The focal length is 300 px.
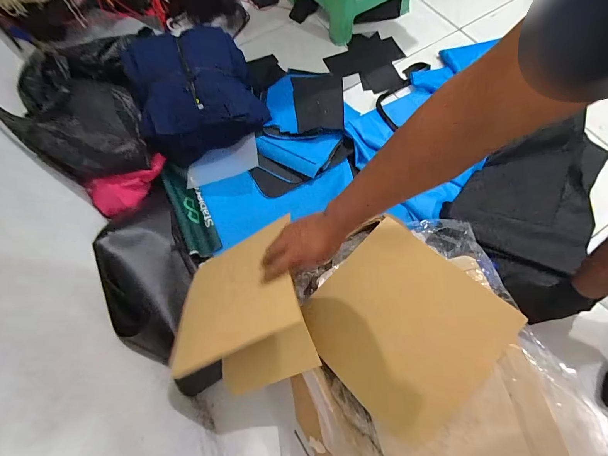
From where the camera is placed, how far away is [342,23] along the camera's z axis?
1108mm

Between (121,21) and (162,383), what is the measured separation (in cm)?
121.3

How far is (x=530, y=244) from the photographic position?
0.78 metres

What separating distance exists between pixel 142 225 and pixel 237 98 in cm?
43.6

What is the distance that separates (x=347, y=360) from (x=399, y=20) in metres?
1.26

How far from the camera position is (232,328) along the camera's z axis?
0.49m

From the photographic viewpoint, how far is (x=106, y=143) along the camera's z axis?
73.6 centimetres

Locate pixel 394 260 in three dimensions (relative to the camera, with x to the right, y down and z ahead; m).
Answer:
(0.179, 0.064, 0.589)

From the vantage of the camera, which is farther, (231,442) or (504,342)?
(231,442)

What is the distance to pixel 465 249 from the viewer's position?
0.58m

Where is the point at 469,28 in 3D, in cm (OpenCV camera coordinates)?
(62.9, -75.9, 113.9)

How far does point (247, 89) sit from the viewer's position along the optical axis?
3.041 feet

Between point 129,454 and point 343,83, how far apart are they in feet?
3.58

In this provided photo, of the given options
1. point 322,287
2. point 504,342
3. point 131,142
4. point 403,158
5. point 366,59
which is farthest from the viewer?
point 366,59

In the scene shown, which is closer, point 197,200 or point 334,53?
point 197,200

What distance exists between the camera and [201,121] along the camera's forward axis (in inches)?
31.30

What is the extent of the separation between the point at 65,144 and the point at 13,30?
72.2 centimetres

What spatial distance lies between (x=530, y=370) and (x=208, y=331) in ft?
1.72

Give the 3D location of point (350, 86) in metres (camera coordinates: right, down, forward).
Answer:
(0.162, -0.489, 1.034)

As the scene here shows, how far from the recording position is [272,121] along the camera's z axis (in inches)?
34.90

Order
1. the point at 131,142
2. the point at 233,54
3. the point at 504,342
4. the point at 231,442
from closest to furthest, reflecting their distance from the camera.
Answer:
the point at 504,342 < the point at 231,442 < the point at 131,142 < the point at 233,54

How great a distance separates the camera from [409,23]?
117.3 cm

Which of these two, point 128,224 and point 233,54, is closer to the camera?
point 128,224
